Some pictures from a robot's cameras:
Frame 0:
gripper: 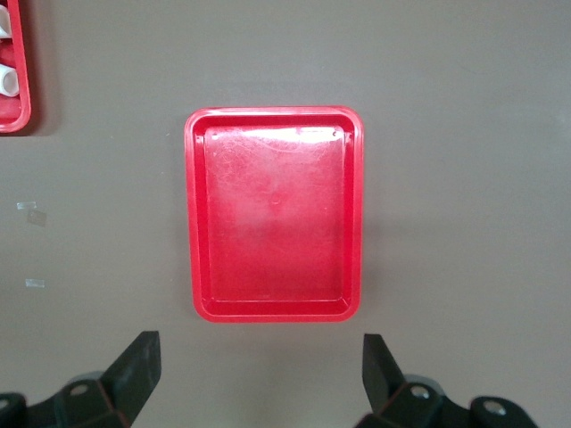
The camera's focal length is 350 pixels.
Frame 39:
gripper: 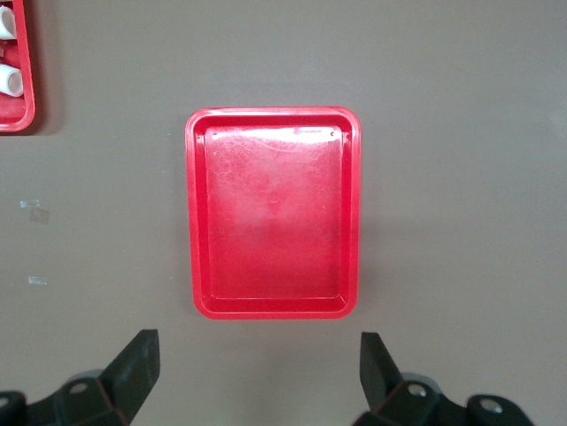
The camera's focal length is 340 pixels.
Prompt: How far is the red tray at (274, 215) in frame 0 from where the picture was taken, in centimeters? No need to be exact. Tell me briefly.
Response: Estimated at 55 cm.

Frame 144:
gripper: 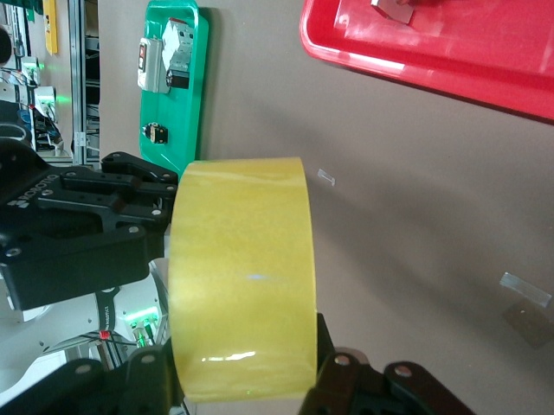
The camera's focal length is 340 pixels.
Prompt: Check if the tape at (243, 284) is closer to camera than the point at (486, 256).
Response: Yep.

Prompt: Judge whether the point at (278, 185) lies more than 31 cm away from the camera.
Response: Nope.

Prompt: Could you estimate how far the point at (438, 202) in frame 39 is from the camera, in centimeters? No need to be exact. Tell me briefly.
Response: The camera is 55 cm from the point at (438, 202) in frame 39.

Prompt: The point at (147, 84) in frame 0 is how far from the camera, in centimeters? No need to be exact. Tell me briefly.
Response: I'd estimate 53 cm.

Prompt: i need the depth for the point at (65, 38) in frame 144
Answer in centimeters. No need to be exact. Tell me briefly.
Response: I'd say 174 cm.

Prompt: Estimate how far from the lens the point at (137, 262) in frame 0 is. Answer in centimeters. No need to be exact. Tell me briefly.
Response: It's roughly 57 cm from the lens.

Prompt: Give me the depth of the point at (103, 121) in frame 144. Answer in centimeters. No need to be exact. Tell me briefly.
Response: Close to 122 cm.

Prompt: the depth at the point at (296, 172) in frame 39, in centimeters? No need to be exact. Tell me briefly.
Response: Its depth is about 55 cm.

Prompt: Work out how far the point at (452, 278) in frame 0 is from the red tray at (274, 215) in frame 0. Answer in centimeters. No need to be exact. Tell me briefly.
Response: Looks like 31 cm.

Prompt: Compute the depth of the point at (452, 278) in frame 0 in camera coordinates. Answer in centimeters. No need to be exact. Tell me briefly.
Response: 57 cm or so.

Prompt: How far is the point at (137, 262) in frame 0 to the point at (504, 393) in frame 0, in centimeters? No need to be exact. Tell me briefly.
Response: approx 67 cm

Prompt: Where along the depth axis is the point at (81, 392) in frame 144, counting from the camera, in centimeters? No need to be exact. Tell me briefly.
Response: Maybe 10 cm.

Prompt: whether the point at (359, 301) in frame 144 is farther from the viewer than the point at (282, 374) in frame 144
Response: Yep.

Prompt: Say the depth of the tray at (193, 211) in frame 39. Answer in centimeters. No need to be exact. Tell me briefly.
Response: 53 cm from the camera.

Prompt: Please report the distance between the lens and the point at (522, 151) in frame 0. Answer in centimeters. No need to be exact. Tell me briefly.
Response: 53 cm from the camera.

